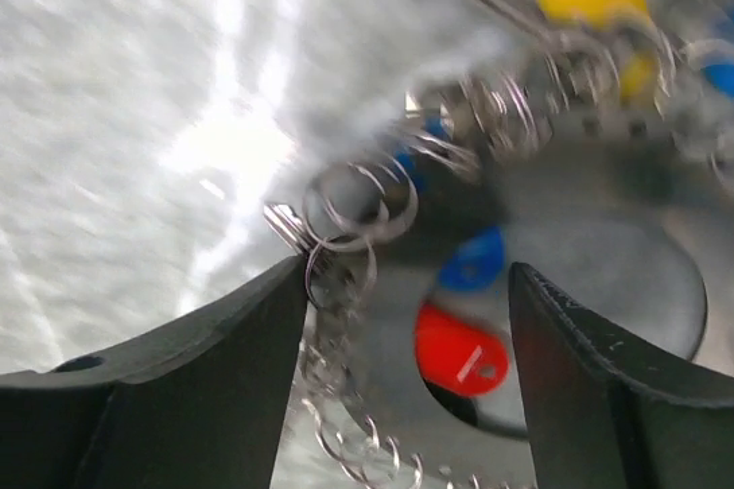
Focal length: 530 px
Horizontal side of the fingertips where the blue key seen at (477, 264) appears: right
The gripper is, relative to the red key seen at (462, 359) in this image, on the left.
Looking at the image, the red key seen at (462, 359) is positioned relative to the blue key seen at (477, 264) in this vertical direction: down.
